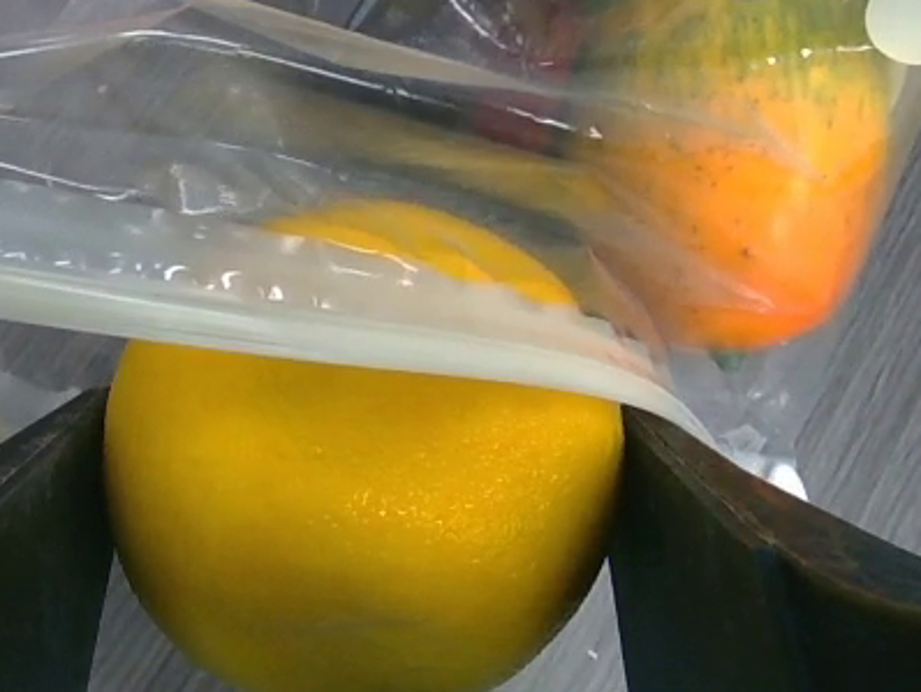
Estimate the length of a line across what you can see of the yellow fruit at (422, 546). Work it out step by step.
Real span ≈ 6.5 cm
Opposite edges: (111, 509), (599, 567)
Span in pixels = √((599 − 111)² + (567 − 509)²) = 491 px
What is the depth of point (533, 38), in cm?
14.9
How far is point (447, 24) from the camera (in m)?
0.148
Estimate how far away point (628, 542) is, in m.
0.124
